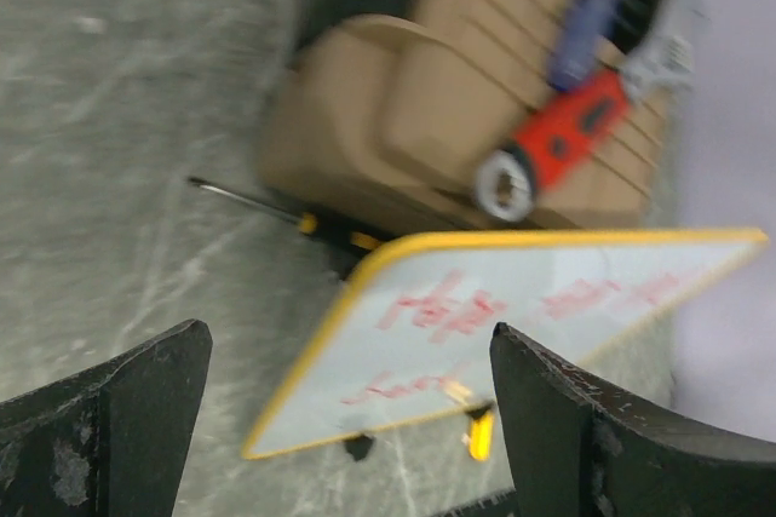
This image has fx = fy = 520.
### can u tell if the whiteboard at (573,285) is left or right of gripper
right

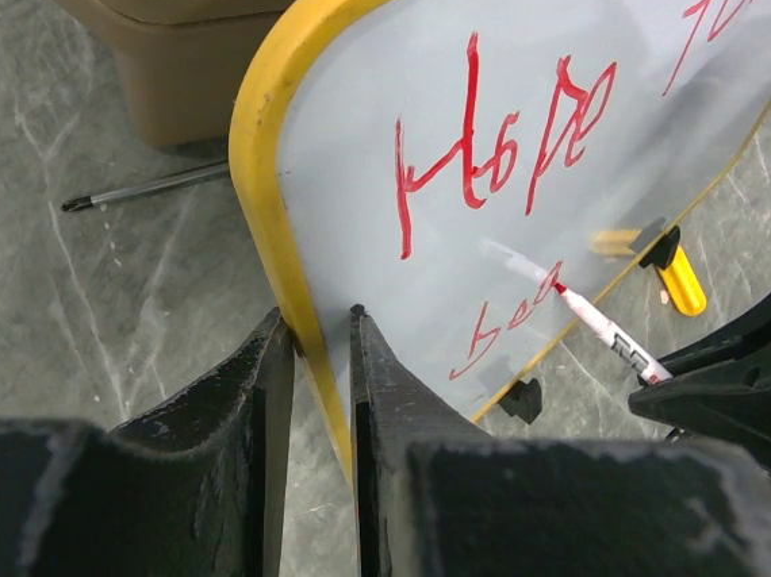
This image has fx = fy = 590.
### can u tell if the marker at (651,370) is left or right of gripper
right

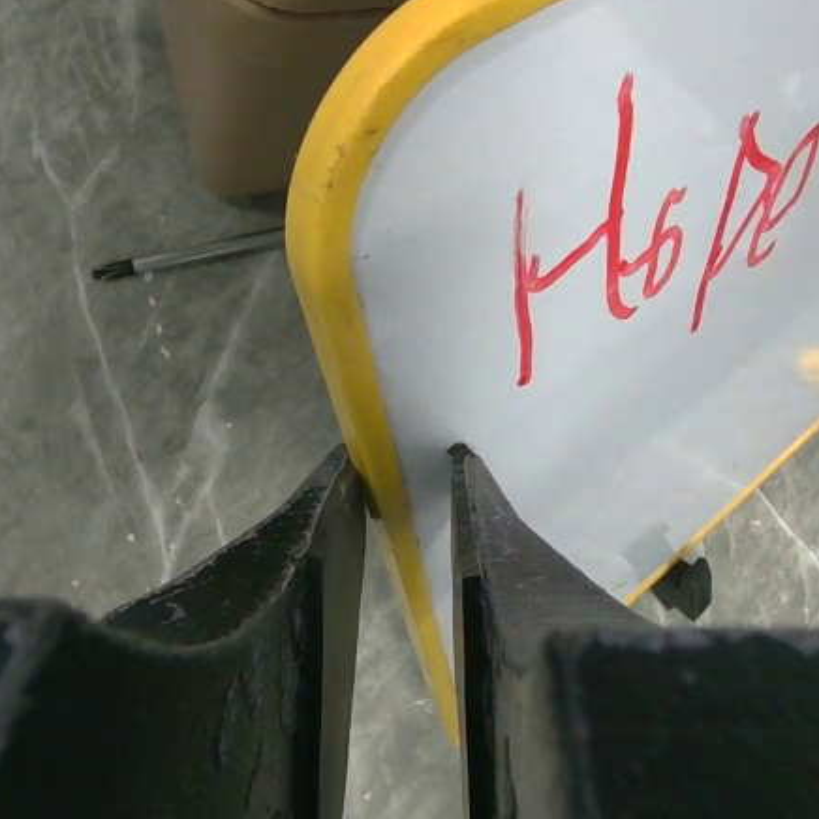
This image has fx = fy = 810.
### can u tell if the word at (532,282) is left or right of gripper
right

